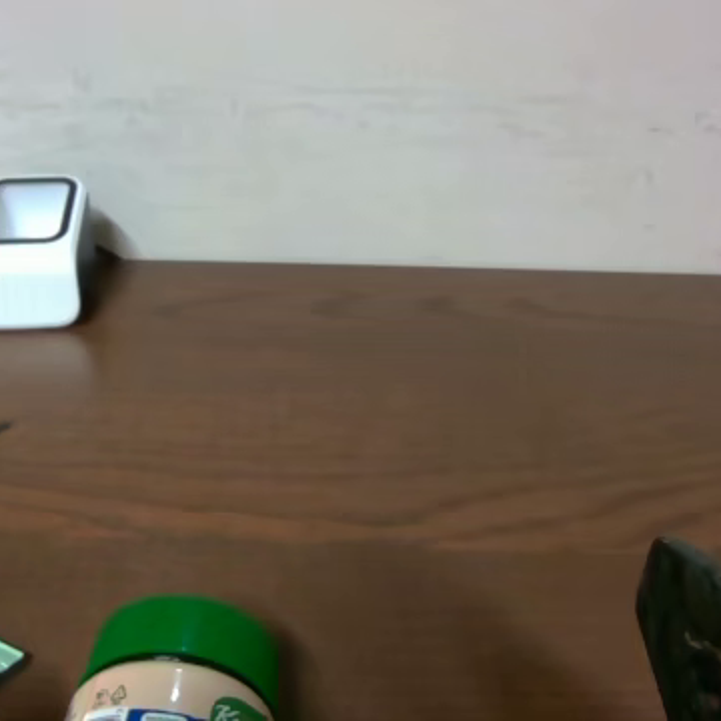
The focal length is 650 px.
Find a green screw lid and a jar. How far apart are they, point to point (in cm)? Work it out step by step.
Green screw lid: pixel (187, 627), depth ≈ 20.5 cm
Jar: pixel (183, 667), depth ≈ 19.4 cm
Gap across the image ≈ 0.7 cm
Depth gap = 20.5 - 19.4 = 1.1 cm
Total distance = sqrt(gap across the image^2 + depth gap^2) = sqrt(0.7^2 + 1.1^2) = 1.3 cm
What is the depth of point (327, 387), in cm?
44.3
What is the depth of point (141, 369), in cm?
45.8
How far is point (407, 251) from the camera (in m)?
0.617
